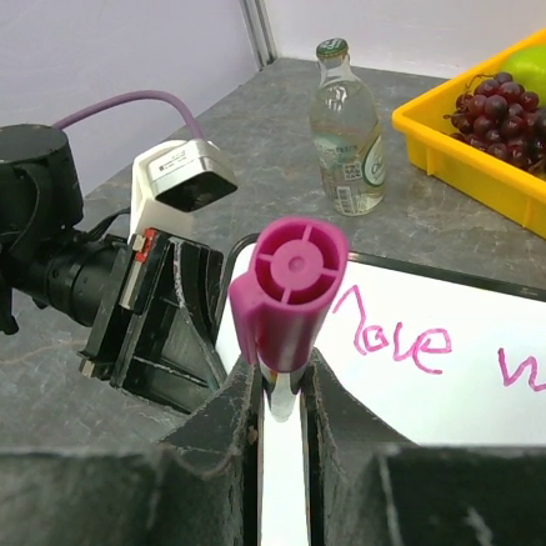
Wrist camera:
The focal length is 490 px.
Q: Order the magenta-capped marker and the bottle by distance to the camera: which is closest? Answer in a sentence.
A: The magenta-capped marker is the nearer one.
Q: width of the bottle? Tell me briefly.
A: Best guess: 6.2cm.
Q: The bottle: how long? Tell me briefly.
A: Around 17.0cm, longest side.
